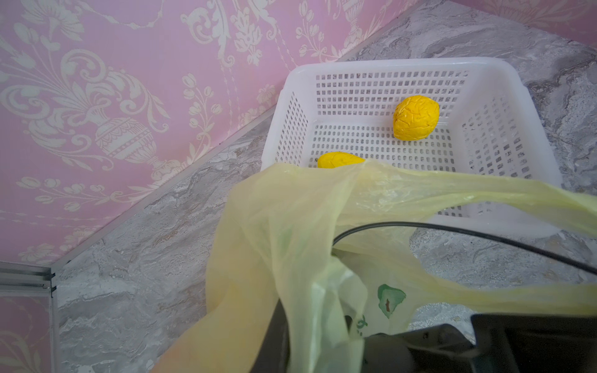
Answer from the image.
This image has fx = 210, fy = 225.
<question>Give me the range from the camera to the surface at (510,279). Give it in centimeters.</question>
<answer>28.5 cm.</answer>
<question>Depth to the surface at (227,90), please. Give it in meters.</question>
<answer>0.435 m.</answer>
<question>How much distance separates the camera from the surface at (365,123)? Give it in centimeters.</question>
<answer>43.3 cm.</answer>
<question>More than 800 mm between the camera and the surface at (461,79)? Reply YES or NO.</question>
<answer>NO.</answer>
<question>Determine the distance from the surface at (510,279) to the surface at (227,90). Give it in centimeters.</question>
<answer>55.0 cm.</answer>
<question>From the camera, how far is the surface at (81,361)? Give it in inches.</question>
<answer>13.2 in.</answer>
